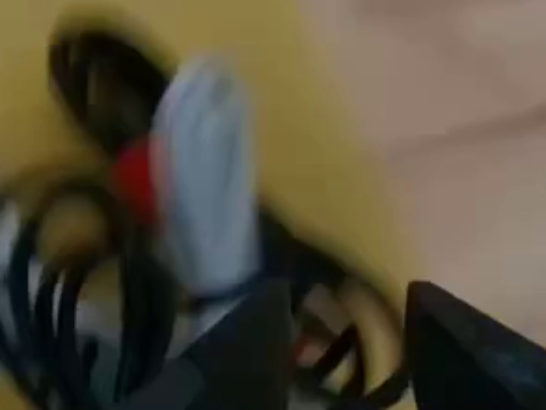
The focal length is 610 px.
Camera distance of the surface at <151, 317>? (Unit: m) ~0.153 m.
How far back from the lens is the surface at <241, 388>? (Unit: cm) ~6.6 cm.
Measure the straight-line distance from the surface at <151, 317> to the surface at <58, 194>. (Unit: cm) ~4.4 cm.
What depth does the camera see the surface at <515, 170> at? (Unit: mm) ~238 mm.
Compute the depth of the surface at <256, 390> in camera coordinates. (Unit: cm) ~6.9 cm.
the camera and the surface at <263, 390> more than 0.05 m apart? Yes.
